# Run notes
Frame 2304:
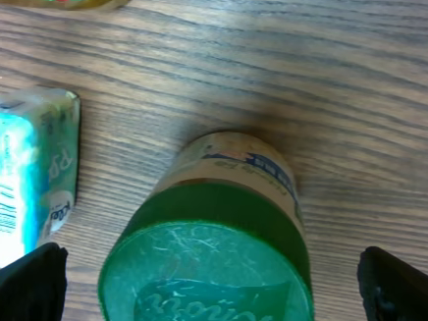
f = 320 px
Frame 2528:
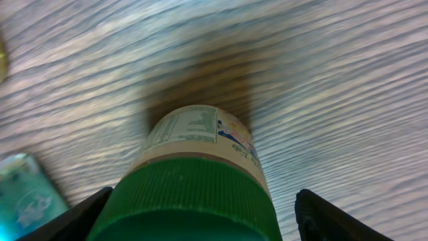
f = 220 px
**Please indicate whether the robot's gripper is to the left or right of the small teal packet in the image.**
Right.

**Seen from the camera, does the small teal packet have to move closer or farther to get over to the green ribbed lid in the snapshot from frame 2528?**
Closer.

